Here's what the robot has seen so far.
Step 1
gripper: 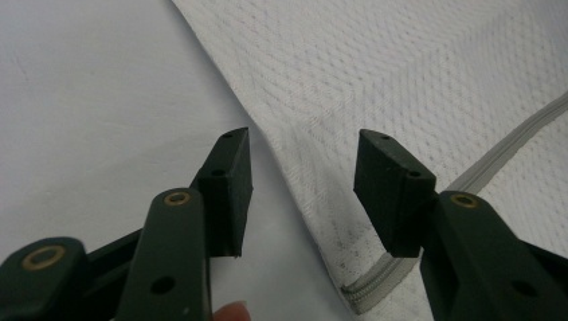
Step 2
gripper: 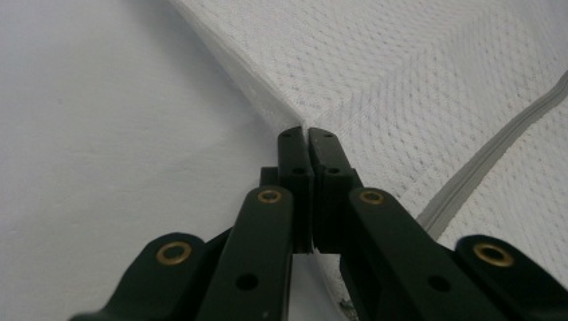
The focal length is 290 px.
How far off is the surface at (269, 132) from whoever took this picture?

approximately 11.3 centimetres

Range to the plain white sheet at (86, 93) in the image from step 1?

approximately 10.4 centimetres

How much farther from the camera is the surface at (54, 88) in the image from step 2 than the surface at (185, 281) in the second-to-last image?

5.3 centimetres

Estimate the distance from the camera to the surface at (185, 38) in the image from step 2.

approximately 12.6 centimetres

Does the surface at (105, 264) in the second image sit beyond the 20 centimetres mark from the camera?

no

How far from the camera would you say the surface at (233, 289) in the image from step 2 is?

approximately 5.0 centimetres

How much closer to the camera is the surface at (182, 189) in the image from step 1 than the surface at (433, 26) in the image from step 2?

11.2 centimetres

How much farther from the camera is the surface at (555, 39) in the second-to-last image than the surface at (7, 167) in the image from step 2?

12.1 centimetres

